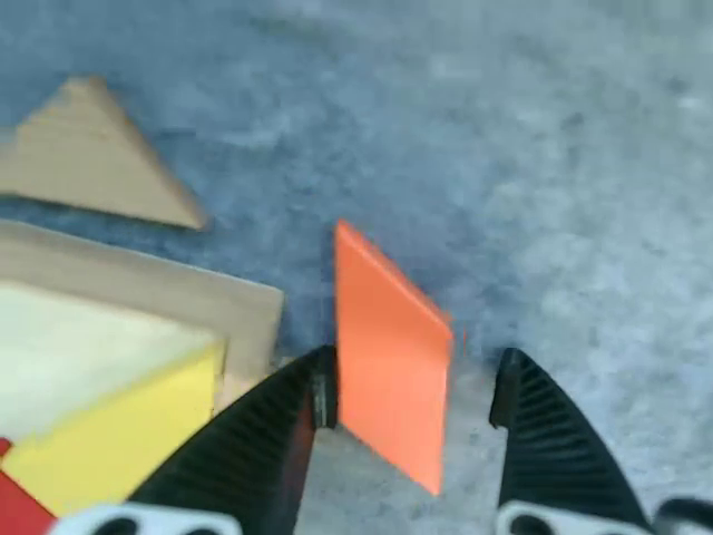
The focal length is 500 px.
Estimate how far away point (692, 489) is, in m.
0.134
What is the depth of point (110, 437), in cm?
12.1
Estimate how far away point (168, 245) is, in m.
0.111
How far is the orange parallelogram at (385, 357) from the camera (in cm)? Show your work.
True span ≈ 2.5 cm
Opposite edges: (337, 359), (450, 356)
Apparent span = √((450 - 337)² + (359 - 356)²) = 113 px
Distance from the camera = focal length · true span / apparent span = 500 · 2.5 / 113 = 11.1 cm
